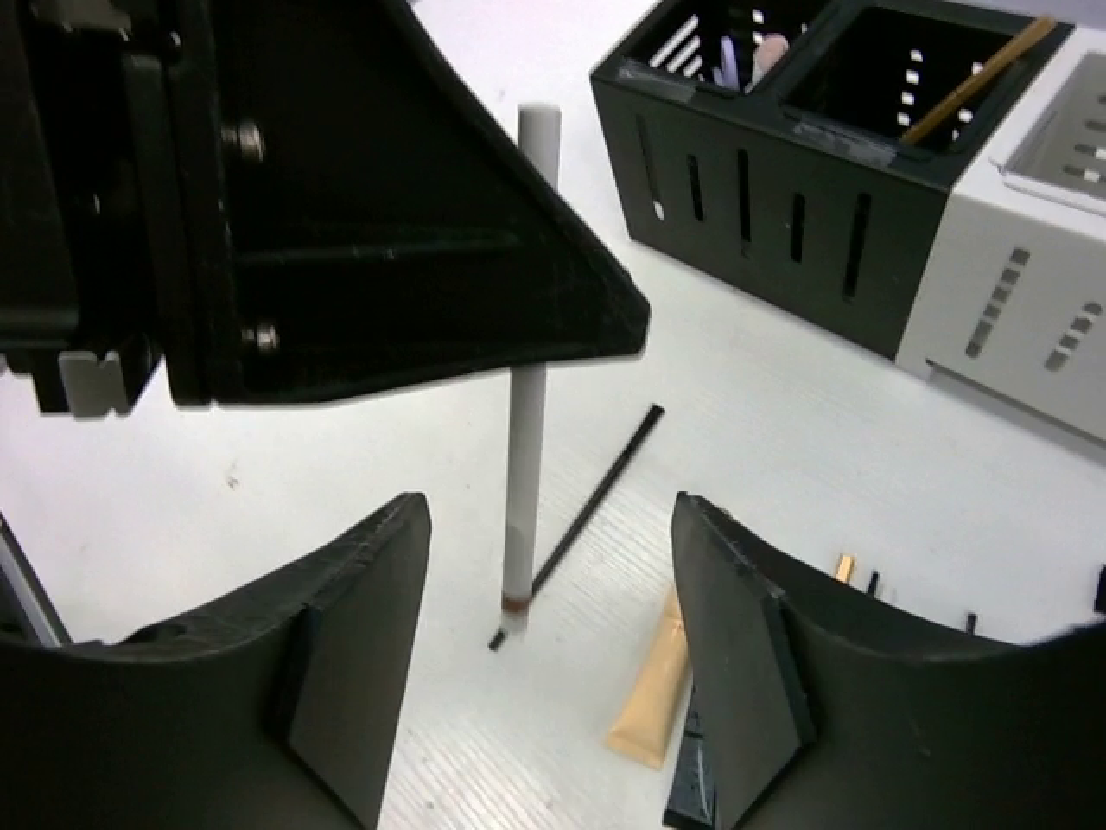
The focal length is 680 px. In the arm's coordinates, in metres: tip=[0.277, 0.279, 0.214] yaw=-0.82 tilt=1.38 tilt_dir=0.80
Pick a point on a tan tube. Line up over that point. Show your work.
Tan tube: pixel (648, 701)
Spot straight below the gripper: (660, 661)
Offset right in the image ≈ -0.006 m
Offset up in the image ≈ -0.017 m
Image right, in the arm's axes = (cos(yaw), sin(yaw)) = (cos(-0.82), sin(-0.82)) = (0.682, -0.731)
Image up, in the arm's axes = (-sin(yaw), cos(yaw)) = (0.731, 0.682)
Move = offset right × image right + offset up × image up = -0.006 × (0.682, -0.731) + (-0.017) × (0.731, 0.682) = (-0.017, -0.007) m
Goal = tip + move = (0.277, 0.279) + (-0.017, -0.007) = (0.260, 0.272) m
Distance to move = √((-0.017)² + (-0.007)²) = 0.018 m
Lined up to begin with (within 0.02 m)? 0.018 < 0.02, so yes
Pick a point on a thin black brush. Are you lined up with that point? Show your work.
Thin black brush: pixel (597, 502)
Spot straight below the gripper: (660, 661)
Offset right in the image ≈ -0.029 m
Offset up in the image ≈ 0.087 m
Image right, in the arm's axes = (cos(yaw), sin(yaw)) = (cos(-0.82), sin(-0.82)) = (0.682, -0.731)
Image up, in the arm's axes = (-sin(yaw), cos(yaw)) = (0.731, 0.682)
Move = offset right × image right + offset up × image up = -0.029 × (0.682, -0.731) + 0.087 × (0.731, 0.682) = (0.044, 0.081) m
Goal = tip + move = (0.277, 0.279) + (0.044, 0.081) = (0.321, 0.360) m
Distance to move = √(0.044² + 0.081²) = 0.092 m
Lined up (within 0.02 m)? 0.092 ≥ 0.02, so no
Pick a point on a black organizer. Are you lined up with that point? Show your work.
Black organizer: pixel (778, 192)
Spot straight below the gripper: (660, 661)
Offset right in the image ≈ 0.084 m
Offset up in the image ≈ 0.198 m
Image right, in the arm's axes = (cos(yaw), sin(yaw)) = (cos(-0.82), sin(-0.82)) = (0.682, -0.731)
Image up, in the arm's axes = (-sin(yaw), cos(yaw)) = (0.731, 0.682)
Move = offset right × image right + offset up × image up = 0.084 × (0.682, -0.731) + 0.198 × (0.731, 0.682) = (0.202, 0.074) m
Goal = tip + move = (0.277, 0.279) + (0.202, 0.074) = (0.479, 0.353) m
Distance to move = √(0.202² + 0.074²) = 0.215 m
Lined up (within 0.02 m)? 0.215 ≥ 0.02, so no
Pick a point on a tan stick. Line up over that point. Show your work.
Tan stick: pixel (977, 78)
Spot straight below the gripper: (660, 661)
Offset right in the image ≈ 0.171 m
Offset up in the image ≈ 0.219 m
Image right, in the arm's axes = (cos(yaw), sin(yaw)) = (cos(-0.82), sin(-0.82)) = (0.682, -0.731)
Image up, in the arm's axes = (-sin(yaw), cos(yaw)) = (0.731, 0.682)
Move = offset right × image right + offset up × image up = 0.171 × (0.682, -0.731) + 0.219 × (0.731, 0.682) = (0.277, 0.024) m
Goal = tip + move = (0.277, 0.279) + (0.277, 0.024) = (0.554, 0.303) m
Distance to move = √(0.277² + 0.024²) = 0.278 m
Lined up to begin with (within 0.02 m)? 0.278 ≥ 0.02, so no
